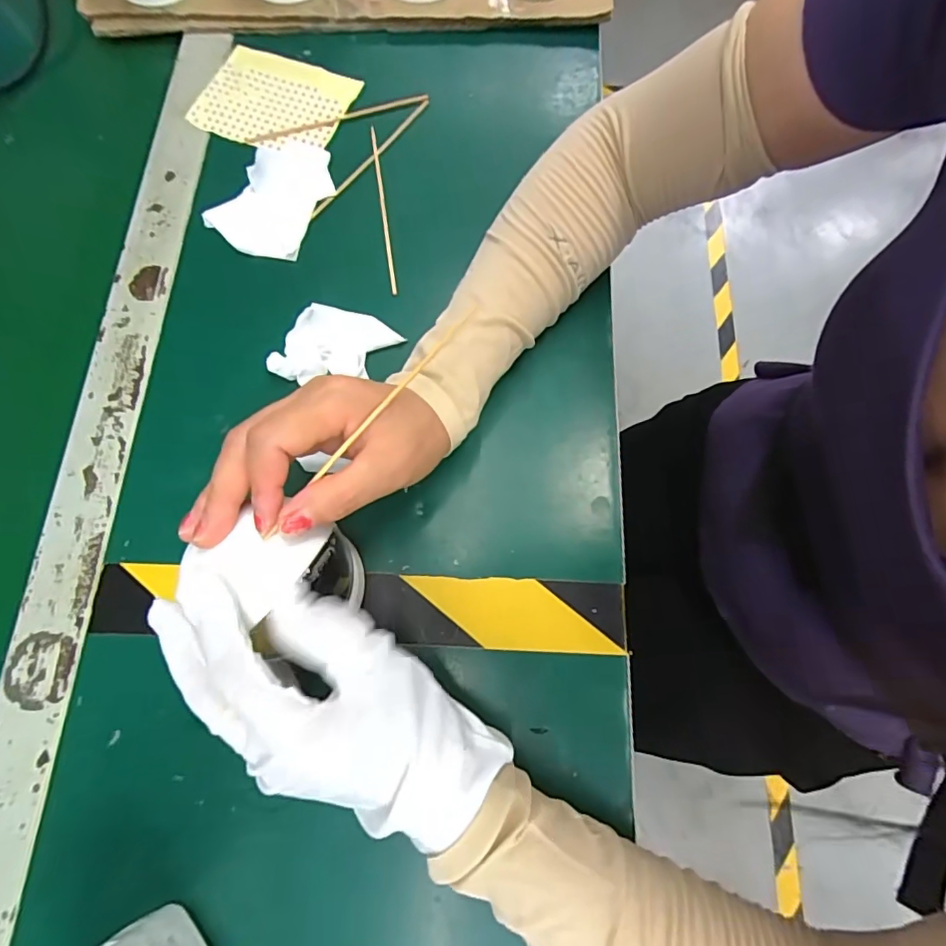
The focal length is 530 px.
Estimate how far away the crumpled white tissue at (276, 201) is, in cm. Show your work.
Edge pixels: (306, 144), (243, 254)
True size ≈ 9.1 cm
Size in the image = sqrt((306 - 243)^2 + (254 - 144)^2) = 127 px
Depth = focal length * true size / size in the image = 530 * 9.1 / 127 = 38.0 cm
